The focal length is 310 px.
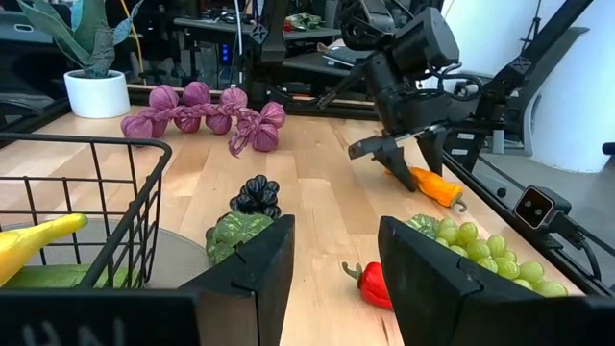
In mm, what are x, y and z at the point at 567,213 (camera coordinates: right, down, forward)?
(334, 49, 399)

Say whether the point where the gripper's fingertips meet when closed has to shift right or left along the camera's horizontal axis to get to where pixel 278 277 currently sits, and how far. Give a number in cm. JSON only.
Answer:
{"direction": "left", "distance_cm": 1.8}

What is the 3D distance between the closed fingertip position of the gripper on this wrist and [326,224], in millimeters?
298

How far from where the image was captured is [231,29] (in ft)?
4.213

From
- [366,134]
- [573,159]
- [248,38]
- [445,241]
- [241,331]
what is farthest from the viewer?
[573,159]

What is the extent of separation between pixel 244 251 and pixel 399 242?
0.042 meters

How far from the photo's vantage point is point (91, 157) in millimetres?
492

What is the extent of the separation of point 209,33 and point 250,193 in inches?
49.00

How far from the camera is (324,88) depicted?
113.3 cm

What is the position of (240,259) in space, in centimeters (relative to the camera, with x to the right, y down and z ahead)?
(-1.6, 1.9, 7.1)

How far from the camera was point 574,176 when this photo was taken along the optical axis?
3539 millimetres

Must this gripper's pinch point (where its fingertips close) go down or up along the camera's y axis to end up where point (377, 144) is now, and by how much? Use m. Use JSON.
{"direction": "up", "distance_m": 0.066}

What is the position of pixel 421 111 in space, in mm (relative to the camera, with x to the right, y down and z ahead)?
(150, -87, 419)

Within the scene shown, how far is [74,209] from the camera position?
37.2cm

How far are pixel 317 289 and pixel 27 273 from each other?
234 millimetres

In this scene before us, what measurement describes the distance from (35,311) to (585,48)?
4.135m

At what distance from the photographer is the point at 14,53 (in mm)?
2050

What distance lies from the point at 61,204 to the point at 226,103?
0.332 meters

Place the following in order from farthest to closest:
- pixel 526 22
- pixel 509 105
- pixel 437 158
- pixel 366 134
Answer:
pixel 526 22 → pixel 509 105 → pixel 366 134 → pixel 437 158

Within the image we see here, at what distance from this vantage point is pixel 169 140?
1.921 ft

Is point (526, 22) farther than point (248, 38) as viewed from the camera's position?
Yes

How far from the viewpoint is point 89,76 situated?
647mm

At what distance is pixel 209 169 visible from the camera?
50.2 cm

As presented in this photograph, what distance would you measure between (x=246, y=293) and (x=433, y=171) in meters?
0.495

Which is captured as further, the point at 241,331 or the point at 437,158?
the point at 437,158

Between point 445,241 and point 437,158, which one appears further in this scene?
point 437,158

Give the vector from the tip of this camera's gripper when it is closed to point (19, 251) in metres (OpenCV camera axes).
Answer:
(-0.186, 0.026, 0.076)
